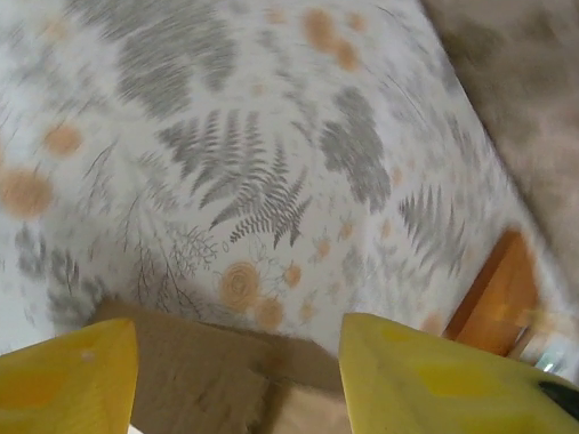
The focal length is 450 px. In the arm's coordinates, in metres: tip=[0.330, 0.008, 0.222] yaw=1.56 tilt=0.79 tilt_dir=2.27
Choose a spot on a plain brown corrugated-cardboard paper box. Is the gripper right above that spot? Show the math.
Plain brown corrugated-cardboard paper box: pixel (210, 380)
Where the gripper would land: (22, 246)
Error right in the image ≈ 0.045 m
Error up in the image ≈ -0.047 m
Image right, in the arm's axes = (cos(yaw), sin(yaw)) = (cos(1.56), sin(1.56)) = (0.011, 1.000)
Image up, in the arm's axes = (-sin(yaw), cos(yaw)) = (-1.000, 0.011)
Move = error right × image right + error up × image up = 0.045 × (0.011, 1.000) + (-0.047) × (-1.000, 0.011) = (0.047, 0.044) m
Goal = tip + move = (0.330, 0.008) + (0.047, 0.044) = (0.377, 0.052) m
Length of the move = √(0.047² + 0.044²) = 0.064 m
Lined up (within 0.02 m)? 0.064 ≥ 0.02, so no
